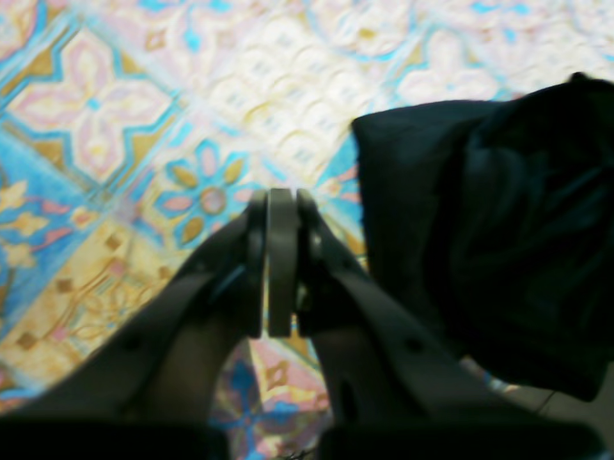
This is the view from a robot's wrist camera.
(1) Quick one: depth of pixel (366, 89)?
Solution: ~24.6 cm
(2) distance from camera to pixel (103, 232)?
Solution: ~18.7 cm
(3) How far away does pixel (67, 82) sit from the point where this was shot?
Solution: ~19.1 cm
(4) Determine the distance from pixel (103, 232) to pixel (271, 132).
Solution: ~11.7 cm
(5) Which is closer to the camera if you compare pixel (328, 176) and pixel (120, 146)?
Solution: pixel (120, 146)
(6) Estimate depth: pixel (271, 132).
Solution: ~22.2 cm
(7) For this image, is pixel (96, 170) less than 10 cm away from the camera? Answer yes or no.
Solution: no
(8) How far is pixel (67, 82) away from pixel (328, 176)?
Solution: ~16.5 cm
